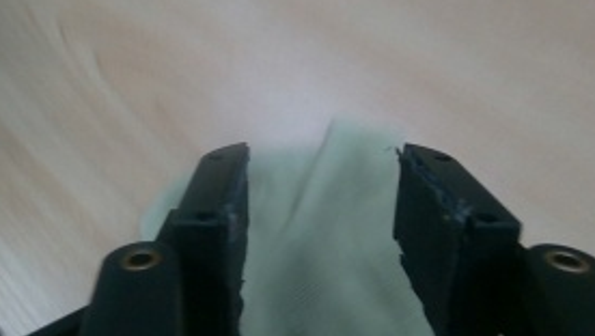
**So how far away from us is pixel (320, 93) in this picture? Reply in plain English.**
Seen from the camera, pixel (320, 93) lies at a depth of 19.2 centimetres.

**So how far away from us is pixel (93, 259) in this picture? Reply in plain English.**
Seen from the camera, pixel (93, 259) lies at a depth of 15.3 centimetres.

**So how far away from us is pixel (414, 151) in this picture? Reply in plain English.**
Seen from the camera, pixel (414, 151) lies at a depth of 10.4 centimetres.

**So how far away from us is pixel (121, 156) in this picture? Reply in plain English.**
Seen from the camera, pixel (121, 156) lies at a depth of 17.4 centimetres.

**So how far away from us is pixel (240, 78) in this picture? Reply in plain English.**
Seen from the camera, pixel (240, 78) lies at a depth of 19.5 centimetres.

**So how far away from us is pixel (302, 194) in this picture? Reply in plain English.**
Seen from the camera, pixel (302, 194) lies at a depth of 16.8 centimetres.

